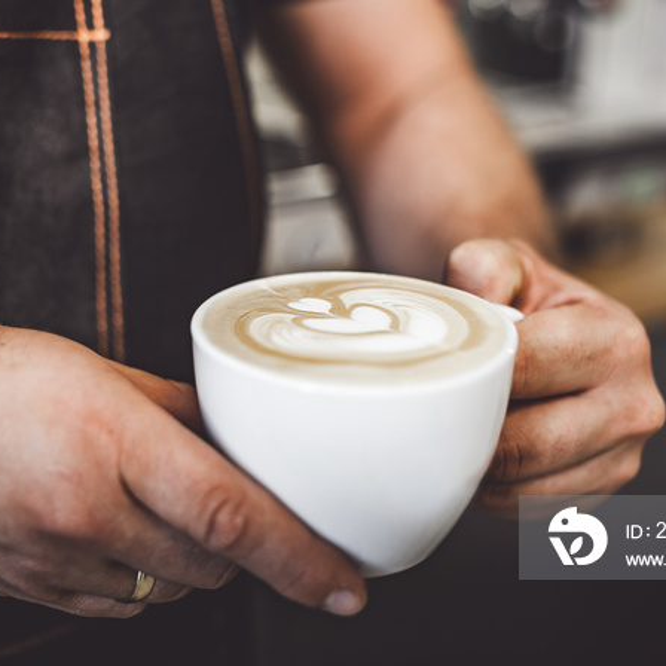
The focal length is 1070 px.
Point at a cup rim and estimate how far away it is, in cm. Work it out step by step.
Location: (348, 384)
Edge pixels: (191, 333), (512, 354)
Size in the image = √((512 − 191)² + (354 − 333)²) = 322 px
Actual size ≈ 9.5 cm
Distance = focal length × actual size / size in the image = 1070 × 9.5 / 322 = 31.6 cm
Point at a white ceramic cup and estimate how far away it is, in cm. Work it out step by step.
Location: (361, 433)
Edge pixels: (198, 394), (486, 466)
Size in the image = √((486 − 198)² + (466 − 394)²) = 297 px
Actual size ≈ 8.8 cm
Distance = focal length × actual size / size in the image = 1070 × 8.8 / 297 = 31.7 cm
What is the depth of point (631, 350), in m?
0.41
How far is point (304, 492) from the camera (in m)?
0.33
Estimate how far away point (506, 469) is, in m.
0.39
